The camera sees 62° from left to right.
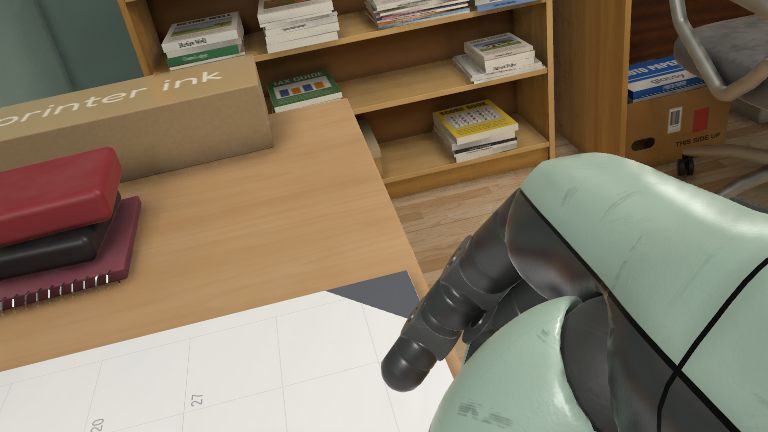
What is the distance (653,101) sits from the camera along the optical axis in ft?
6.466

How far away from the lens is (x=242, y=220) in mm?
637

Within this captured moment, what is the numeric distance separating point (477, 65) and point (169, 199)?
5.086 feet

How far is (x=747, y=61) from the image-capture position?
1482 millimetres

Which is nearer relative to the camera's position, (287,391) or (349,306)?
(287,391)

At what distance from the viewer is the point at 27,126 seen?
736mm

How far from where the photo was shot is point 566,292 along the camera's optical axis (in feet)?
0.335

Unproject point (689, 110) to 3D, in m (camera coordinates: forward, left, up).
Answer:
(2.011, -0.960, 0.332)

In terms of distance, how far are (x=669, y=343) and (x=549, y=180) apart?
0.058 m

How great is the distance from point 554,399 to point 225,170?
698 mm

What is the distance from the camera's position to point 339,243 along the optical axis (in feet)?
1.879

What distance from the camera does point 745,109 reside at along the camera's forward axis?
2.269 metres

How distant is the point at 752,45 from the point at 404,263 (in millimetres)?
1394

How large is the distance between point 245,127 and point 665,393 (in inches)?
28.84

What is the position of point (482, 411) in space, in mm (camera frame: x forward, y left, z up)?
(91, -14, -28)

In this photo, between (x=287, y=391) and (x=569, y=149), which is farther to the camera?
(x=569, y=149)

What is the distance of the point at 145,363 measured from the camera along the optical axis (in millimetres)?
464

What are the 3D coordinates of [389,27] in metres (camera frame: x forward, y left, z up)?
(1.890, -0.016, 0.557)

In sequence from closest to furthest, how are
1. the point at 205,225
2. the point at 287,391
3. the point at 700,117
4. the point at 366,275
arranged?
1. the point at 287,391
2. the point at 366,275
3. the point at 205,225
4. the point at 700,117

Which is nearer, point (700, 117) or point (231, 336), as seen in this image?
point (231, 336)

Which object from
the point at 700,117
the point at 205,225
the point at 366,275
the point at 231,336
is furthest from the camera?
the point at 700,117

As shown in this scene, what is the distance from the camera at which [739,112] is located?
2304 millimetres

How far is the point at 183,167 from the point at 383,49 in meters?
1.548
